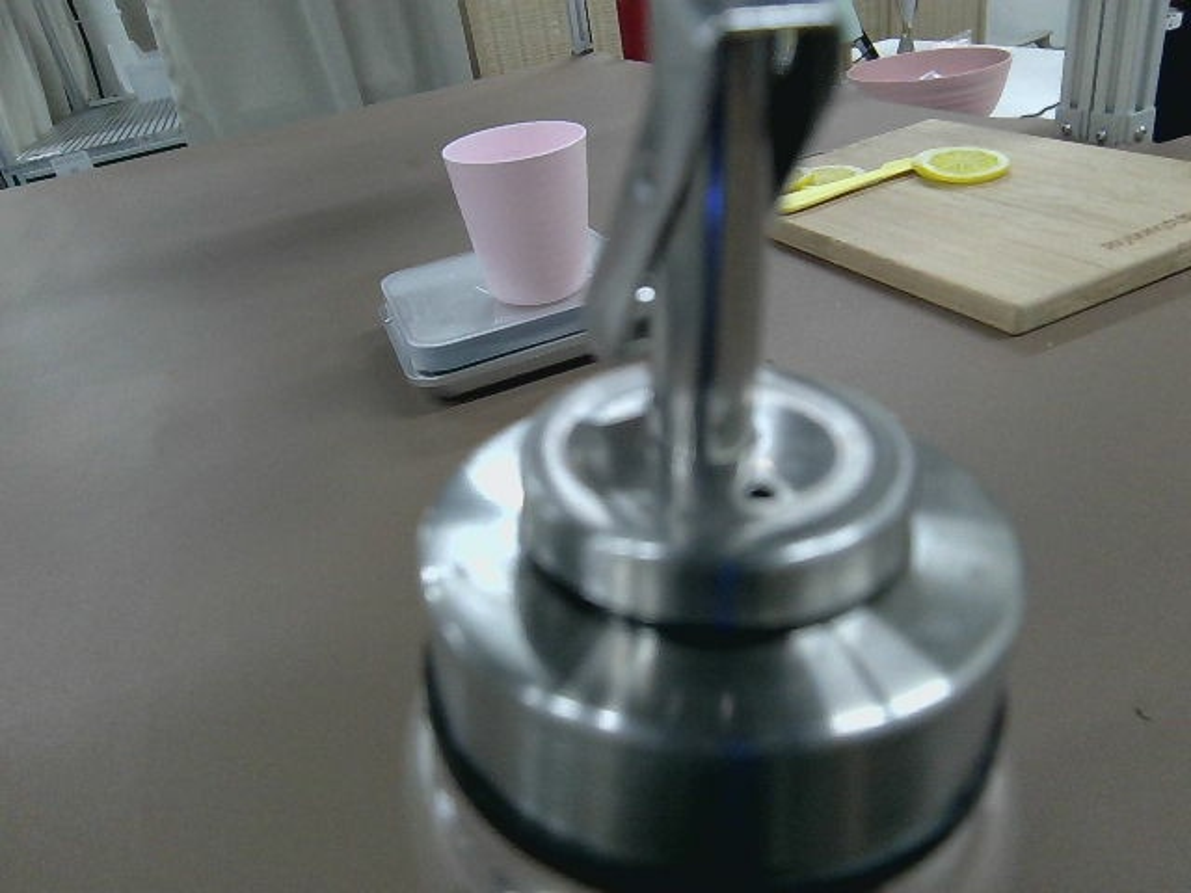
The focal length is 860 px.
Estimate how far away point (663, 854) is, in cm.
15.9
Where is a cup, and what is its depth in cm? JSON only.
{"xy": [518, 175], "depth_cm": 42.3}
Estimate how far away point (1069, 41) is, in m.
0.652
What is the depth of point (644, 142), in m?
0.139
